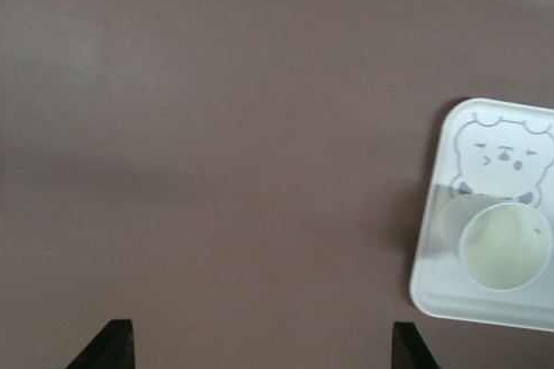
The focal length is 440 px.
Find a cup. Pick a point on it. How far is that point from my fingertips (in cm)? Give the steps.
Where the fingertips would meet: pixel (262, 345), depth ≈ 16.4 cm
Cup: pixel (502, 239), depth ≈ 40.9 cm
Forward = object depth - fingertip depth = 40.9 - 16.4 = 24.5 cm
Right of the fingertips ≈ 20.9 cm
Down from the fingertips ≈ -0.6 cm
Distance = √(forward² + right² + down²) = √(24.5² + 20.9² + (-0.6)²) = 32.2 cm
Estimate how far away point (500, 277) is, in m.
0.38
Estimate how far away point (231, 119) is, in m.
0.42
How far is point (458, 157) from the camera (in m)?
0.43
